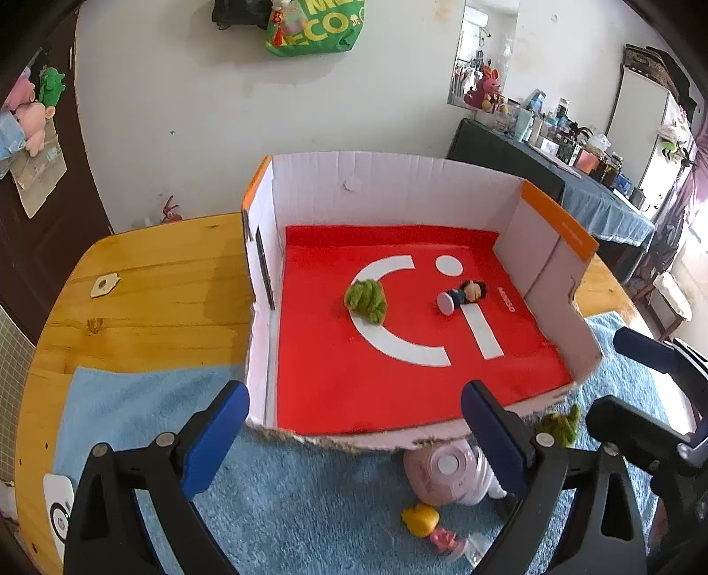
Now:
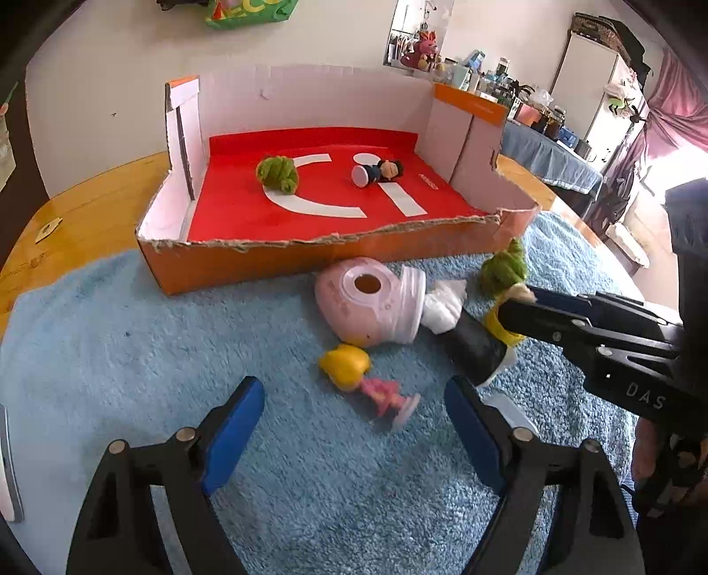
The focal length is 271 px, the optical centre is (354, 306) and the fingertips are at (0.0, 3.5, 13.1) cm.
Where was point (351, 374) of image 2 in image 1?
[424, 530]
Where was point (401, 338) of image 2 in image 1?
[466, 502]
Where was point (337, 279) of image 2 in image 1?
[426, 461]
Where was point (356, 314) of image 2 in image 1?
[437, 491]
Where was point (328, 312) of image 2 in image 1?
[413, 481]
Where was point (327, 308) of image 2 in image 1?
[413, 479]
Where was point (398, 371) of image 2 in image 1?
[455, 517]
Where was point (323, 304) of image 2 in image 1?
[409, 474]
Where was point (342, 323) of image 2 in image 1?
[424, 495]
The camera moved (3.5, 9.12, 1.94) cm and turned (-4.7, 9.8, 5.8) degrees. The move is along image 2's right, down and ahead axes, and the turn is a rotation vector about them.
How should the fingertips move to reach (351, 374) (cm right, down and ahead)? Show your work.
Same point in image 1: (424, 530)
Lens distortion: too large to triangulate
Estimated depth ≈ 11.5 cm
Right of the camera = (x - centre x) × depth / focal length = (351 - 354) × 11.5 / 271 = -0.1 cm
Down from the camera = (y - centre y) × depth / focal length = (374 - 306) × 11.5 / 271 = 2.9 cm
Offset = (right, down, depth) - fingertips = (-0.1, 2.9, 11.5) - (0.0, 3.5, 13.1) = (-0.1, -0.6, -1.6) cm
Between the fingers? yes
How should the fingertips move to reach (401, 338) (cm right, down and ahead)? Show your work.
Same point in image 1: (466, 502)
Lens distortion: too large to triangulate
Estimated depth ≈ 12.6 cm
Right of the camera = (x - centre x) × depth / focal length = (401 - 354) × 12.6 / 271 = 2.2 cm
Down from the camera = (y - centre y) × depth / focal length = (338 - 306) × 12.6 / 271 = 1.5 cm
Offset = (right, down, depth) - fingertips = (2.2, 1.5, 12.6) - (0.0, 3.5, 13.1) = (2.2, -2.0, -0.5) cm
Between the fingers? no
